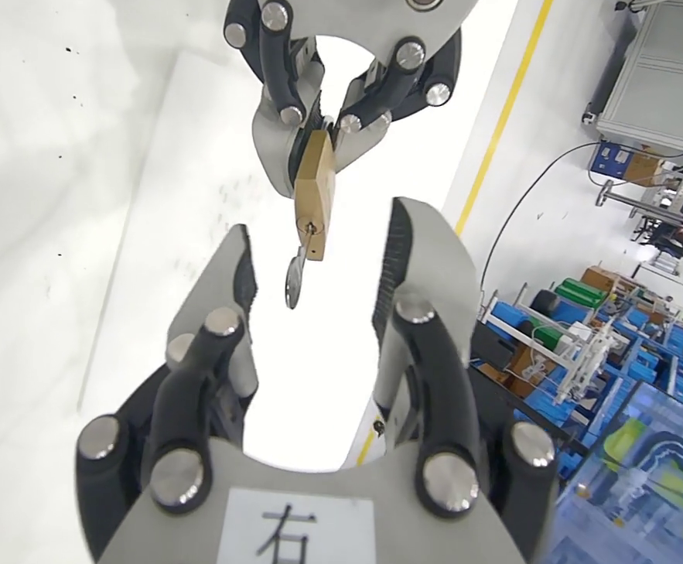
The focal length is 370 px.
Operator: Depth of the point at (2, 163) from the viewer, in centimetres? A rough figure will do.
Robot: 17 centimetres
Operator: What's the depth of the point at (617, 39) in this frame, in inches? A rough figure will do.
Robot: 93 inches
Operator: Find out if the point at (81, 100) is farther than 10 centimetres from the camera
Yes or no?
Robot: yes
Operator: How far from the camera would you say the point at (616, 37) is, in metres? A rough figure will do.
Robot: 2.32 metres
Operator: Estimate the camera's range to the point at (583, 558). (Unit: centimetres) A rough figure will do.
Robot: 212 centimetres
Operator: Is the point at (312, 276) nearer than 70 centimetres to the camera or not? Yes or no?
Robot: yes
